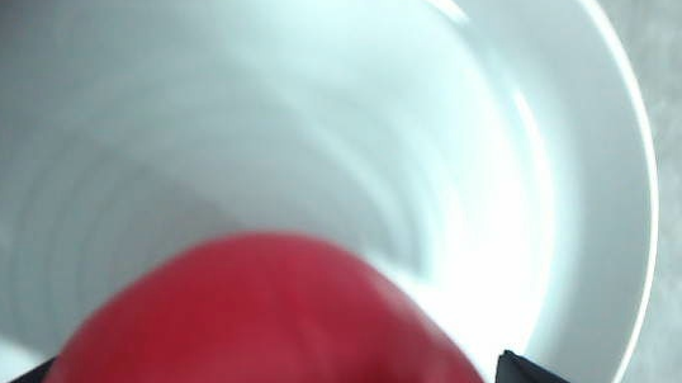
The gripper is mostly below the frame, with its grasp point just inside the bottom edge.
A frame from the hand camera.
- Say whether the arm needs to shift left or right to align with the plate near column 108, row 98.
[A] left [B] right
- A
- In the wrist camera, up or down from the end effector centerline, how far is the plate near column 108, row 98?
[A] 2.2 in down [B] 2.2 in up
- B
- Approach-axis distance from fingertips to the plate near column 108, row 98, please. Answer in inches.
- 0.6 in
